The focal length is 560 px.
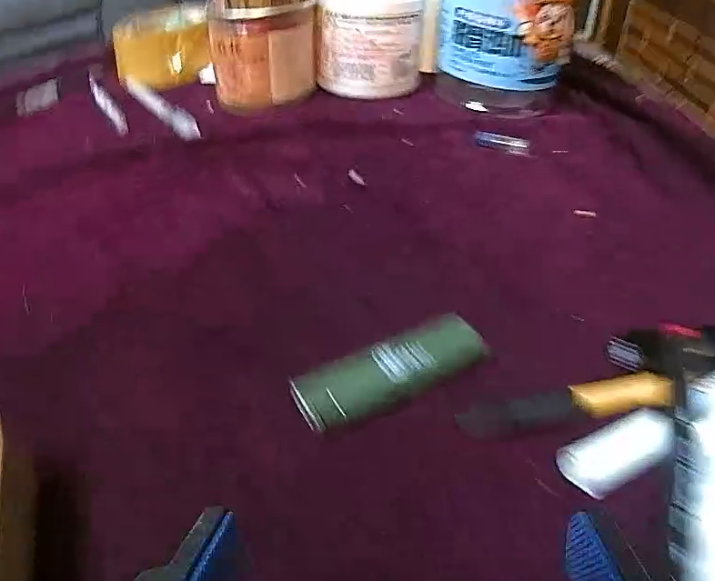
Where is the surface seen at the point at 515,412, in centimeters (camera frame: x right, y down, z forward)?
(6.3, 4.8, 21.4)

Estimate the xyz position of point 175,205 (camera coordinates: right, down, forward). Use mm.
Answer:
(-108, -53, 319)

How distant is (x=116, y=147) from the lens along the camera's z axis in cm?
37.2

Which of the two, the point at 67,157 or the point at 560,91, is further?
the point at 560,91

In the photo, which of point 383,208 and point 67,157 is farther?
point 67,157

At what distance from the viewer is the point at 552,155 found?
1.232 feet

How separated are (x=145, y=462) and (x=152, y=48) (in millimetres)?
392

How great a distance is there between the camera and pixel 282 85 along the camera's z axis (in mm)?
402

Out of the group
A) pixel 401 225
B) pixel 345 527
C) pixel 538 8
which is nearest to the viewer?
pixel 345 527

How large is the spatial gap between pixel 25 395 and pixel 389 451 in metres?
0.164

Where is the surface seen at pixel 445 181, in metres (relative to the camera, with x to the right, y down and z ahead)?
(0.053, -0.068, 0.340)

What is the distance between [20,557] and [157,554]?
0.168ft

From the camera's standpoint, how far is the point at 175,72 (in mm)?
456

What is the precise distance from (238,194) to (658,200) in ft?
0.906

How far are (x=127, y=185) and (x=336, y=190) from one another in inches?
5.32

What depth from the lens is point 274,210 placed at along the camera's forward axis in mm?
314

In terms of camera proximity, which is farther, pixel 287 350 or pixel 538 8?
pixel 538 8

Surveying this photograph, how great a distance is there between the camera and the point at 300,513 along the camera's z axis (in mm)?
185

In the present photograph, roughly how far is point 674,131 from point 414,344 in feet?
1.026

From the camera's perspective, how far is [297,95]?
413 mm

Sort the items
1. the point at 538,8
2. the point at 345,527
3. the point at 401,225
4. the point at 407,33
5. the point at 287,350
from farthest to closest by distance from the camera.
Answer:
1. the point at 407,33
2. the point at 538,8
3. the point at 401,225
4. the point at 287,350
5. the point at 345,527

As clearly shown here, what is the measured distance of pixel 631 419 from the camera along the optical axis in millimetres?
205

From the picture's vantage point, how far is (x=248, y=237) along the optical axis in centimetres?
29.6
